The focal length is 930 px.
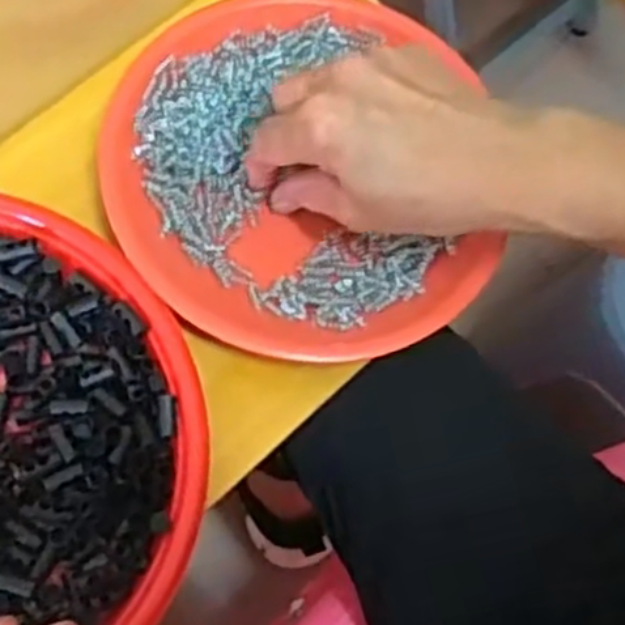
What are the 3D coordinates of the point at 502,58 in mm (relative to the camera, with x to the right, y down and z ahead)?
(226, -307, 1170)

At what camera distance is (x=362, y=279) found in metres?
0.454

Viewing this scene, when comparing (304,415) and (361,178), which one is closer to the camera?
(361,178)

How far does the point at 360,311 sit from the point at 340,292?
0.049 feet

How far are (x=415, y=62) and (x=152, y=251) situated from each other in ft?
0.467

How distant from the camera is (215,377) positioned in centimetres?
44.0

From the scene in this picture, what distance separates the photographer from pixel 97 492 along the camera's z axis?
38.5 centimetres

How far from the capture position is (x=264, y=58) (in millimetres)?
471

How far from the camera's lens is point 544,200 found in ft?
1.192

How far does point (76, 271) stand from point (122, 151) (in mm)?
63

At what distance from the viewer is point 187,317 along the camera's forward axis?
1.359 feet

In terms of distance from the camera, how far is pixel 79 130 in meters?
0.461

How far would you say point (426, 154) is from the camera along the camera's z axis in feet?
1.262

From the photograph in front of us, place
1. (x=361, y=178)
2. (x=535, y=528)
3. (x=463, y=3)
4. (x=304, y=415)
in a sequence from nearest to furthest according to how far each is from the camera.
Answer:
(x=361, y=178)
(x=304, y=415)
(x=535, y=528)
(x=463, y=3)

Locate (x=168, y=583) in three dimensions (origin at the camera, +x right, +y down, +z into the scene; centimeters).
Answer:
(-5.9, 11.1, 37.2)

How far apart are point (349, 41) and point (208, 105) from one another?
0.081 metres

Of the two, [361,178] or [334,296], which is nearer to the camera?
[361,178]

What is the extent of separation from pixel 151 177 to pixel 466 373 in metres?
0.202

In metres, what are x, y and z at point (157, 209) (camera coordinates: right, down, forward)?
(-0.075, -0.049, 0.444)

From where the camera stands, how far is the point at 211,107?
0.460m

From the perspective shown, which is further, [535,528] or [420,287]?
[535,528]

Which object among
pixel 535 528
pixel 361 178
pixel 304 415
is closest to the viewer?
pixel 361 178

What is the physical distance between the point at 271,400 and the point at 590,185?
6.78 inches
